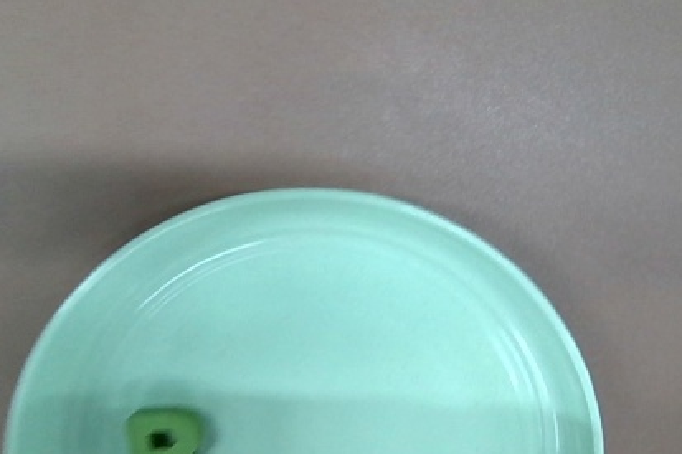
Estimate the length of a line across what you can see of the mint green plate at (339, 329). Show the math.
True size ≈ 18.7 cm
Edges: (13, 398), (589, 383)
Size in pixels = √((589 − 13)² + (398 − 383)²) = 576 px
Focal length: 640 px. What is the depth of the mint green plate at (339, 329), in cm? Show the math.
Distance from the camera = focal length × true size / size in pixels = 640 × 18.7 / 576 = 20.8 cm
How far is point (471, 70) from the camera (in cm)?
21.7
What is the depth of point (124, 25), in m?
0.209
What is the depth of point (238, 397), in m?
0.230
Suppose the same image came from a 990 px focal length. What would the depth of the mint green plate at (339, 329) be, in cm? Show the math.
Distance from the camera = focal length × true size / size in pixels = 990 × 18.7 / 576 = 32.1 cm
